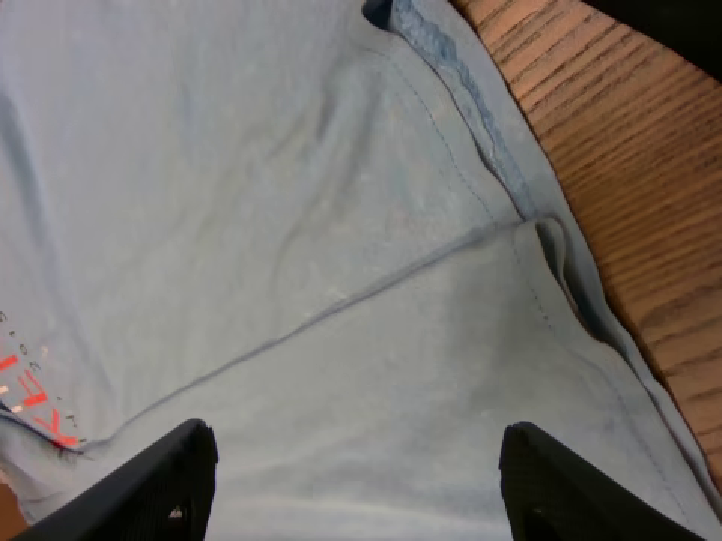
Is the distance from the camera to pixel (83, 80) greater than the distance to pixel (707, 340)? True or false?

True

What's the camera's distance to pixel (190, 62)?

0.200 m

Is pixel (214, 370) or pixel (197, 163) the nearer one?

Pixel (197, 163)

